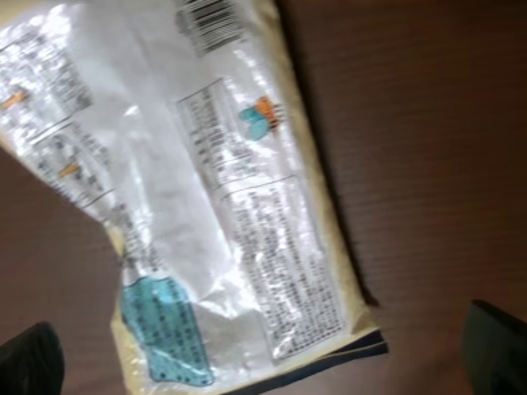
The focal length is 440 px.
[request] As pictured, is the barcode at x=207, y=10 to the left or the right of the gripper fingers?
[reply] left
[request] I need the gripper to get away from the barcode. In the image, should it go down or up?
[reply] down
